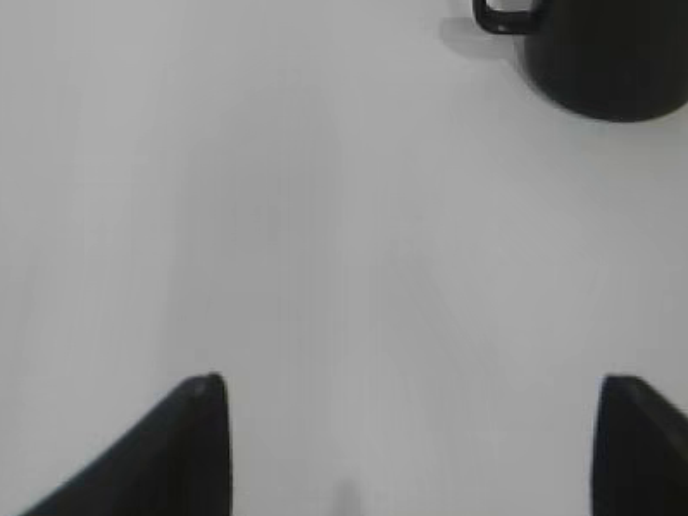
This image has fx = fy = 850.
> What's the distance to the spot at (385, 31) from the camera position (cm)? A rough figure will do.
45 cm from the camera.
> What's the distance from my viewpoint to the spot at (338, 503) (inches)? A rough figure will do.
The spot at (338, 503) sits about 11 in away.
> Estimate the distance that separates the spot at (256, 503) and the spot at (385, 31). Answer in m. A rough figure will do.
Straight line: 0.26 m.
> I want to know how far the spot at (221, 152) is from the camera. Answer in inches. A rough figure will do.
That's 16 in.
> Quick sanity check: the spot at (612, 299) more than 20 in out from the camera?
No.
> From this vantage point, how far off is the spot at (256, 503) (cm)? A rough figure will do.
Roughly 29 cm.
